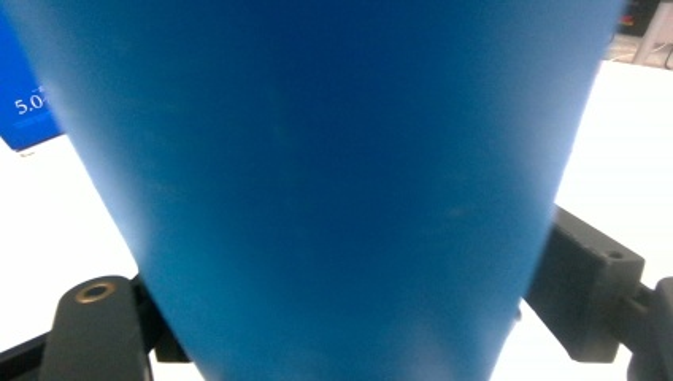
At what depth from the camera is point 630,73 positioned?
11.31 inches

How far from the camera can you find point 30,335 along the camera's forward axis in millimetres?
143

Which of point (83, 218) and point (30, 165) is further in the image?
point (30, 165)

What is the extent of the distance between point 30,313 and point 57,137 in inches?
7.48

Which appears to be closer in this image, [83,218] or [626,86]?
[83,218]

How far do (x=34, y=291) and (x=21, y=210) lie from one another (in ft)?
0.265

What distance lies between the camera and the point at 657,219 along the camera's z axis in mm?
164

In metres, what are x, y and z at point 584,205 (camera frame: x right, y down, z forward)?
(0.127, 0.008, 0.175)

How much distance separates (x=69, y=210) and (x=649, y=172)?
339mm

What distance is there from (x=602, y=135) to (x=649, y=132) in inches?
1.12

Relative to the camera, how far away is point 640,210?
169 mm

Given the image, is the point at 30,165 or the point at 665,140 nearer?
the point at 665,140

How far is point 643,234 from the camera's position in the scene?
159mm

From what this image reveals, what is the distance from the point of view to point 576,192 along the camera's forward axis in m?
0.182

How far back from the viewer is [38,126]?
0.274m

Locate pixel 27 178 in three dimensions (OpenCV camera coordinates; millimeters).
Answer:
(-218, -8, 242)

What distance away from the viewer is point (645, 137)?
8.40 inches
